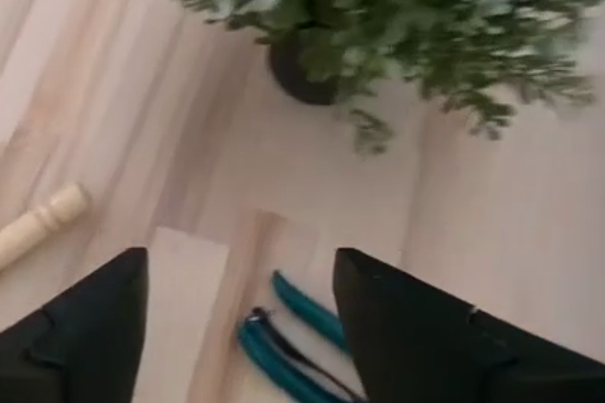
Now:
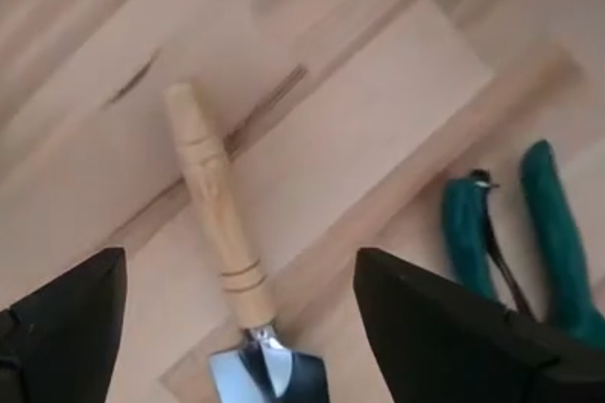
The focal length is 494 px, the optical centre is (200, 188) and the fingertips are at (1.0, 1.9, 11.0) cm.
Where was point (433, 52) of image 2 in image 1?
[184, 253]
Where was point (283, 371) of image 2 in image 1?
out of view
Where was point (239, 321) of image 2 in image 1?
out of view
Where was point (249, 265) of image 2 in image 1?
out of view
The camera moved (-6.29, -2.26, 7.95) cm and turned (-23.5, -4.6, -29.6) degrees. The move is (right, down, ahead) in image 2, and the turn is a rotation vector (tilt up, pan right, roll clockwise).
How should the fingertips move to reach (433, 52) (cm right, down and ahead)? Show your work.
Same point in image 1: (184, 253)
Lens distortion: small
Without the rotation = (184, 253) rotated by (23.5, 4.6, 29.6) degrees = (245, 49)
Disparity in x = 245 - 433 = -188 px
Pixels from centre = 245 - 200 = 45 px
Depth = (focal length × move right - pixels from centre × move ahead) / disparity = (494 × (-6.29) - 45 × 7.95) / (-188) = (-3107.26 - 357.75) / (-188) = -3465.01 / (-188) = 18.4 cm
Right of the camera = (x - centre x) × depth / focal length = (433 - 200) × 18.4 / 494 = 8.7 cm
Down from the camera = (y - centre y) × depth / focal length = (52 - 188) × 18.4 / 494 = -5.1 cm
From the fingertips = (right, down, depth) - fingertips = (8.7, -5.1, 18.4) - (1.0, 1.9, 11.0) = (7.7, -7.0, 7.4) cm
Would closing now pinch that exact spot? no
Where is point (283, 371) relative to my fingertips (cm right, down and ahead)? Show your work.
Same point in image 1: out of view, so can't triangulate
Depth by eye ≈ 18.7 cm
Right of the camera = (x - centre x) × depth / focal length = (283 - 200) × 18.7 / 494 = 3.1 cm
Down from the camera = (y - centre y) × depth / focal length = (371 - 188) × 18.7 / 494 = 6.9 cm
From the fingertips = (right, down, depth) - fingertips = (3.1, 6.9, 18.7) - (1.0, 1.9, 11.0) = (2.1, 5.0, 7.7) cm
Would closing now pinch that exact spot? no
